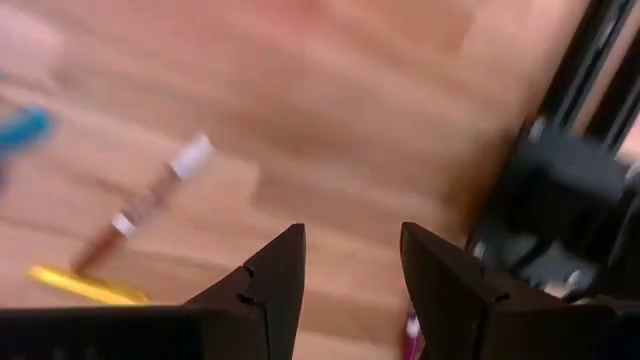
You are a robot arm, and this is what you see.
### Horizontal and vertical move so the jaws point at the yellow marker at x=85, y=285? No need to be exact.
Approximately 19 cm to the left and 10 cm down.

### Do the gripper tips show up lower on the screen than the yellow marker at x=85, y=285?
No.

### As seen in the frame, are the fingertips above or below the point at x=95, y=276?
The fingertips appear above the point at x=95, y=276 in the frame.

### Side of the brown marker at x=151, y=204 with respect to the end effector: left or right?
The brown marker at x=151, y=204? left.

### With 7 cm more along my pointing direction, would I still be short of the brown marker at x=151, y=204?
Yes.

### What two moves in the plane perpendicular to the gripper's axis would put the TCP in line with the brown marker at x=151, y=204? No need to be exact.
The in-plane displacement from the gripper axis to the brown marker at x=151, y=204 amounts to 14 cm to the left and 4 cm down.

